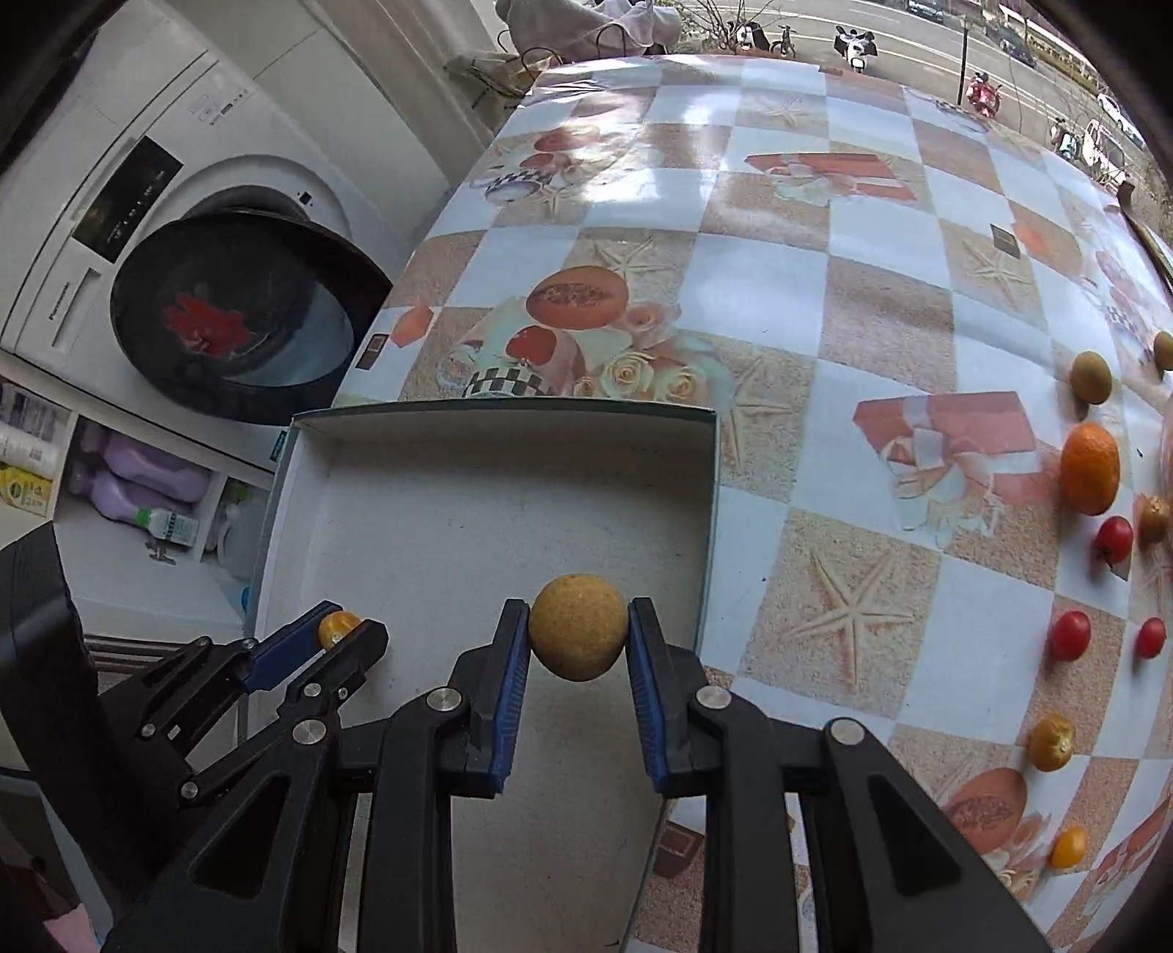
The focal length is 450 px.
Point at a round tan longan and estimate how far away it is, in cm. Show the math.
Position in the image: (580, 627)
Opposite edges: (578, 575), (578, 682)
Apparent span = 682 − 575 = 107 px
Real span ≈ 2.8 cm
Distance from the camera = focal length × real span ÷ apparent span = 450 × 2.8 ÷ 107 = 11.8 cm
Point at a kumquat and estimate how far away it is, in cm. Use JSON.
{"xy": [338, 627], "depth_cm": 16.9}
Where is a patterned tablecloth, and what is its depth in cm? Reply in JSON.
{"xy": [844, 308], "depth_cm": 15.9}
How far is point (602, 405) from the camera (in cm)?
14.7
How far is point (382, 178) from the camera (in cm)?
79.6
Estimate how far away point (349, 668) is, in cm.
14.8
